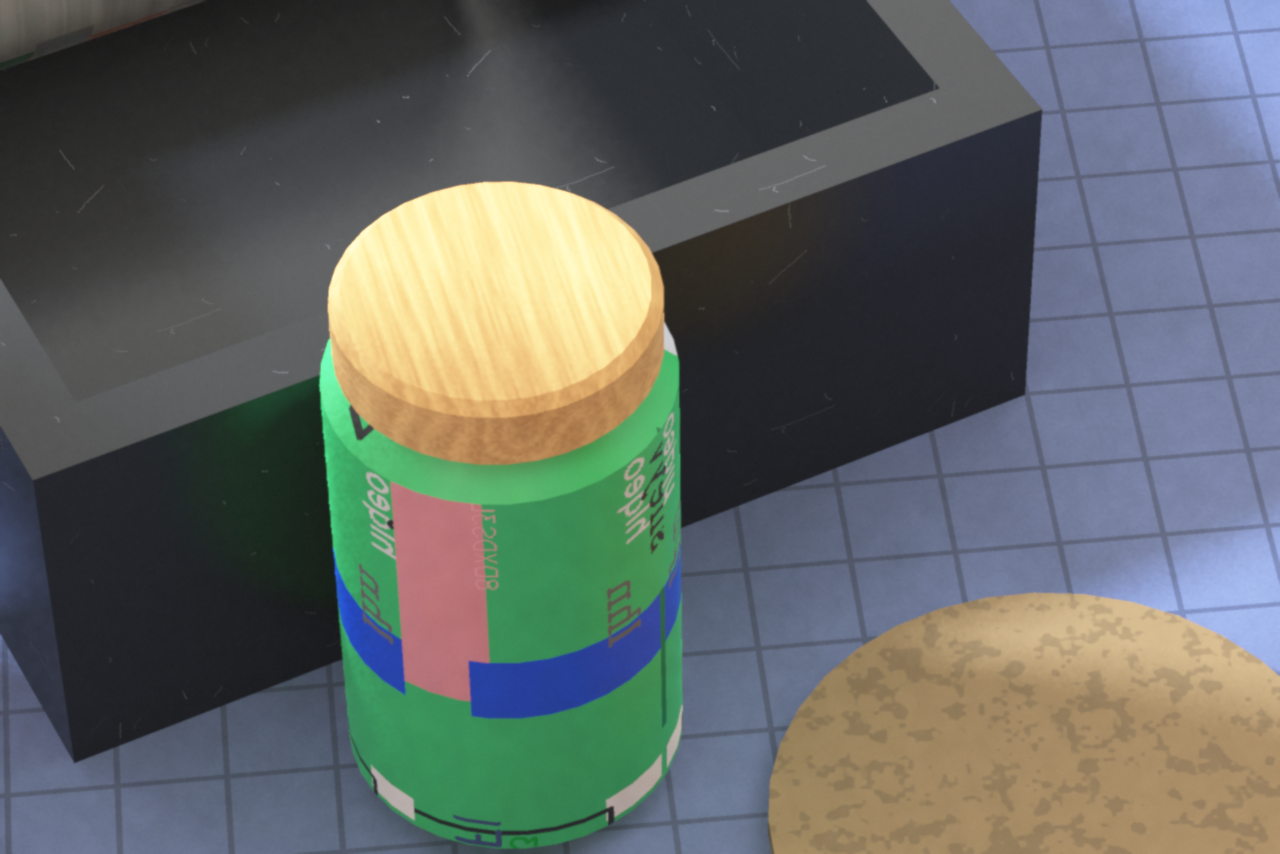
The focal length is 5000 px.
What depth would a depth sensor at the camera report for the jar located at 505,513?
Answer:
82.4 cm.
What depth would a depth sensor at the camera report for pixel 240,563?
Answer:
89.5 cm.
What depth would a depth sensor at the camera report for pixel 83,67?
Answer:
103.7 cm.
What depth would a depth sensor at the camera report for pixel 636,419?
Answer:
83.1 cm.
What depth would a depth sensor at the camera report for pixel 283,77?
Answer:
103.4 cm.
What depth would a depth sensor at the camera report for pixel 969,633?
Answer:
92.3 cm.
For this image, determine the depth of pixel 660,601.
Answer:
86.4 cm.
